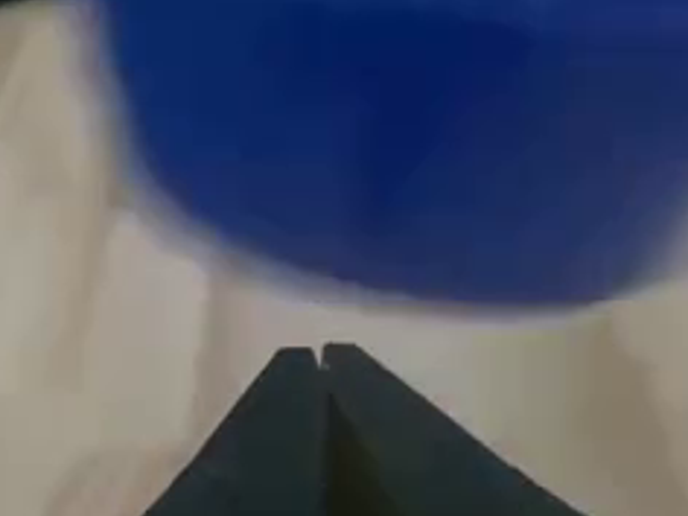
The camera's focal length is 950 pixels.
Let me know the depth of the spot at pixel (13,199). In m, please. 0.427 m
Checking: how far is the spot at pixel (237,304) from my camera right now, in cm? 34.7 cm
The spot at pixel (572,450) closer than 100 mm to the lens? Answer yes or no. No
